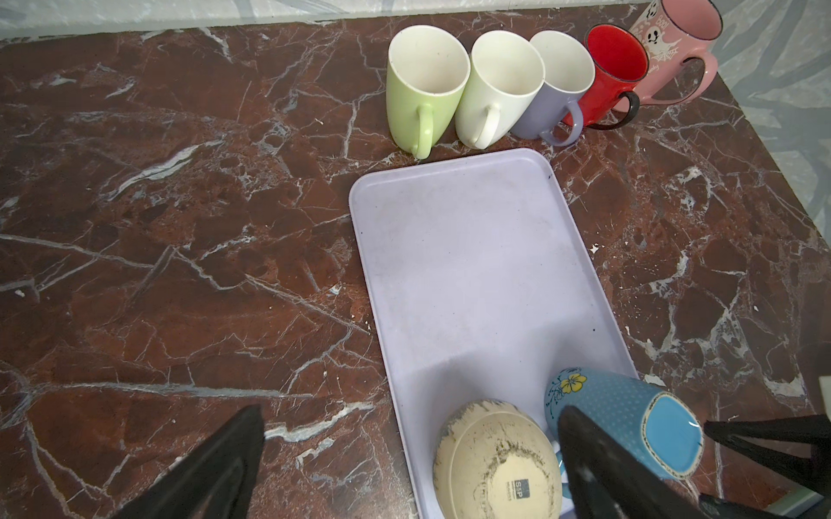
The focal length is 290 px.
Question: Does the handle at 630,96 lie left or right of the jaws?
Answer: Right

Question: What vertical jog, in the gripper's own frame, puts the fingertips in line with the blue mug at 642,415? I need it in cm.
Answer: 11.1 cm down

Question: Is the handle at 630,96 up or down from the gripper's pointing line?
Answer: Up

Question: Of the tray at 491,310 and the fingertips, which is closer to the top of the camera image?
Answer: The tray at 491,310

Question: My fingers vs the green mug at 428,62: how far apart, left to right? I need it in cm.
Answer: 2.1 cm right

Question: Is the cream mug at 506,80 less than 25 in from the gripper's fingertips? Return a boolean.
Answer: True

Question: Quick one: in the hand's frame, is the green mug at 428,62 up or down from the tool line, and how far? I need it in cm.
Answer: 12.4 cm up

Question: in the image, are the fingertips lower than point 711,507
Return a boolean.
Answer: False

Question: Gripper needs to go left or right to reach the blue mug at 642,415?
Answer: Right

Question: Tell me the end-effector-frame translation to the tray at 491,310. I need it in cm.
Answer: 9.2 cm right, 11.1 cm down, 20.9 cm forward

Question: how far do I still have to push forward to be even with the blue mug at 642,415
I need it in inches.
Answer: 3.3 in

